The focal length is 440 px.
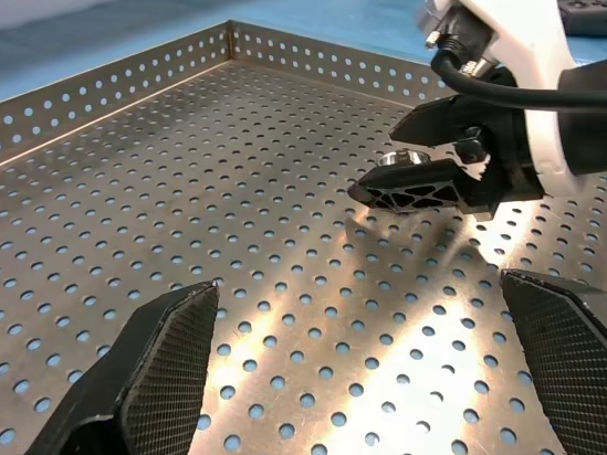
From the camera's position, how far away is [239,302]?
0.224m

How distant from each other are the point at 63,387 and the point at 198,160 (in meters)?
0.178

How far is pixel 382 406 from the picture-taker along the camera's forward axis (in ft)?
0.602

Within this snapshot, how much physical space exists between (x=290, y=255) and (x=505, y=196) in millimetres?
118

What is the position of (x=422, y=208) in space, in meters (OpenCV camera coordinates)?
(0.068, -0.011, 0.247)

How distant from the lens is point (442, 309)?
0.221 metres

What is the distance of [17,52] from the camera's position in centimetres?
44.4

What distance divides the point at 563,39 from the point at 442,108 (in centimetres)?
6.3

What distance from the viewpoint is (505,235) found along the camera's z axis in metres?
0.257

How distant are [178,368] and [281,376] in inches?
4.73

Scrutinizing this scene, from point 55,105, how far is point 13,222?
0.107 meters

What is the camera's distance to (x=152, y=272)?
0.241m

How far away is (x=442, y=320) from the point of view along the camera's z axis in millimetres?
213

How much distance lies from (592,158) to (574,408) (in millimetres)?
139

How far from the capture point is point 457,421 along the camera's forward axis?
0.179 metres

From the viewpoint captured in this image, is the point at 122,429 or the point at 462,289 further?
the point at 462,289

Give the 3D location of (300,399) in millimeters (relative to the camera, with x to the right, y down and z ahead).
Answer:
(-1, 73, 185)

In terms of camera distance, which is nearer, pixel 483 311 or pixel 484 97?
pixel 484 97

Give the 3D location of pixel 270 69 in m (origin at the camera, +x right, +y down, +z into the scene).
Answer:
(-0.033, -0.163, 0.449)

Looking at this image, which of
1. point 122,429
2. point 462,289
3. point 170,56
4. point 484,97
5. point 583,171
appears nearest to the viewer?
point 122,429

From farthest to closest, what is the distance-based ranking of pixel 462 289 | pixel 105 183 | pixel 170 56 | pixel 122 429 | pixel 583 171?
pixel 170 56 → pixel 105 183 → pixel 462 289 → pixel 583 171 → pixel 122 429

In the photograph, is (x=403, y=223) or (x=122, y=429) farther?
(x=403, y=223)

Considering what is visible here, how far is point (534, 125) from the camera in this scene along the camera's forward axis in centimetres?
17.7
